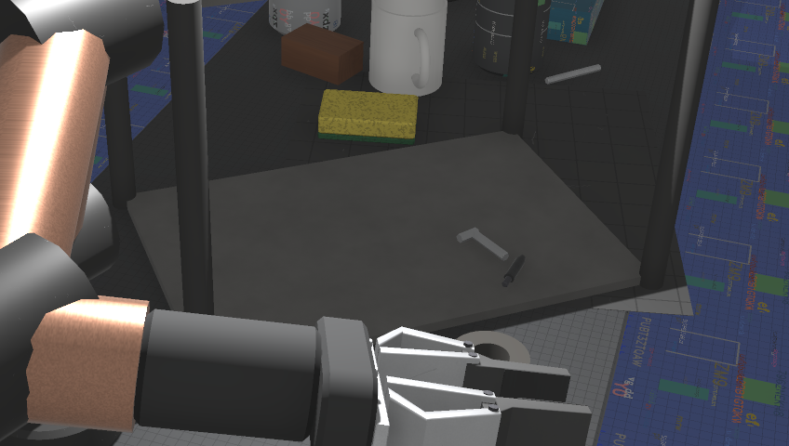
- What's the range from the camera to the hex key at 483,242? Answer in feet. No need to be exact.
- 4 feet
- Identify the one closer to the camera: the plug at 514,270 or pixel 180,202.
- pixel 180,202
- Tell me the distance between the mug at 407,45 and the plug at 514,270. Answer in feet. No need to be exact.
- 1 foot
- Compute the depth of the mug at 407,45 in camera coordinates. Answer in feet. No need to be exact.
- 4 feet
